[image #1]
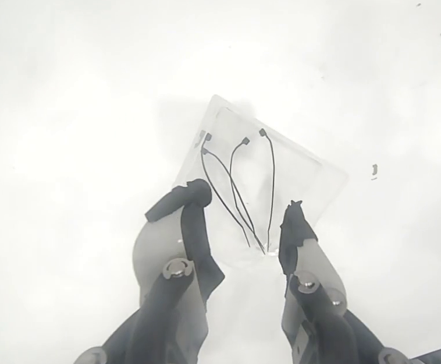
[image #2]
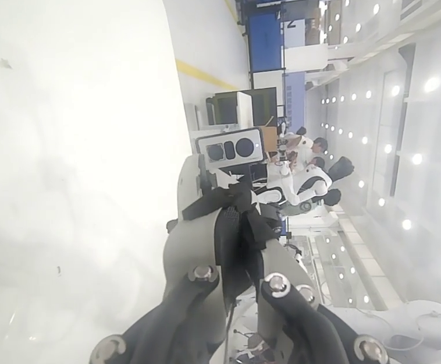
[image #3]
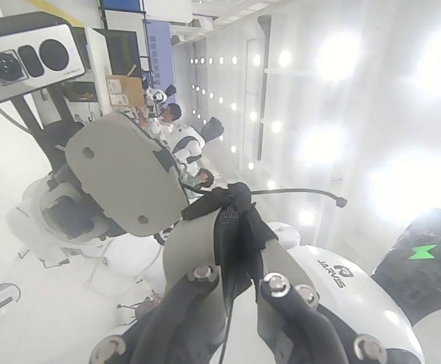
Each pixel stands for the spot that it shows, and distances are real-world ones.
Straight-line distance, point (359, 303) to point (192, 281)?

0.383 m.

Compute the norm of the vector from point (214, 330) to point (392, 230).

3.076 m.

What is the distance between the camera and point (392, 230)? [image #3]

2.517 m.

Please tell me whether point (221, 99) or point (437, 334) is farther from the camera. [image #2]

Point (221, 99).

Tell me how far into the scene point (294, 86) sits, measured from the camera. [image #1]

0.184 m.

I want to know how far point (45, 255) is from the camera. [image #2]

0.288 m.

